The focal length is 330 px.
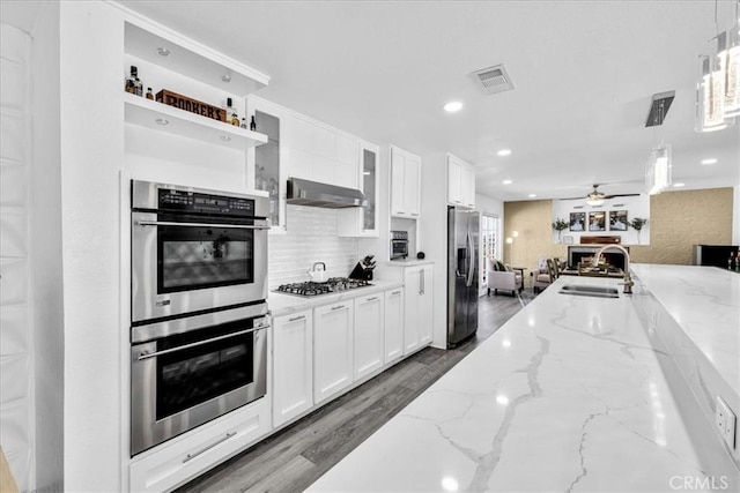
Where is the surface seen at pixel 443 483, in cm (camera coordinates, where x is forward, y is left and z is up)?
(58, -13, -41)

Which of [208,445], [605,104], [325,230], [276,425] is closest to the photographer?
[208,445]

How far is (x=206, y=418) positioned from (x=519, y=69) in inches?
112

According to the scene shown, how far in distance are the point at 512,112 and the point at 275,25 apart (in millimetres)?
2085

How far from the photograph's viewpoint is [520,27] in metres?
1.71

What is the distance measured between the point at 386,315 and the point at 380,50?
238 centimetres

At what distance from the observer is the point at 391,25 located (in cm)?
172

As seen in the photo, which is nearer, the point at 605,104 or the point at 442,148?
the point at 605,104

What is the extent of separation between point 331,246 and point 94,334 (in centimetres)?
228

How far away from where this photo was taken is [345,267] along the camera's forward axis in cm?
379

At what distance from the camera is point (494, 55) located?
1.99m

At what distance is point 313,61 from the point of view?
208 centimetres

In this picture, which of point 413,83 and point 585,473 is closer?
point 585,473

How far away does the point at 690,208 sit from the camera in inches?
296

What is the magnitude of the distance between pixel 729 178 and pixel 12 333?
31.2 feet

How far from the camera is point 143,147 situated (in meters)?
1.96

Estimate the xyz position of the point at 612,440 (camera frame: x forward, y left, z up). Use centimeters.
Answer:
(72, -52, -42)

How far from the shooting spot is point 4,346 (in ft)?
5.58

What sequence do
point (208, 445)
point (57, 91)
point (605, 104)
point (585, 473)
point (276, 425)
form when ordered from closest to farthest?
point (585, 473)
point (57, 91)
point (208, 445)
point (276, 425)
point (605, 104)

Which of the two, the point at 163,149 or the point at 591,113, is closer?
the point at 163,149

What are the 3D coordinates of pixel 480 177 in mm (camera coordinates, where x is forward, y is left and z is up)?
(5844, -1937, 1217)

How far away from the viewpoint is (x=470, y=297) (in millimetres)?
4609

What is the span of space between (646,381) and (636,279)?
2.32m
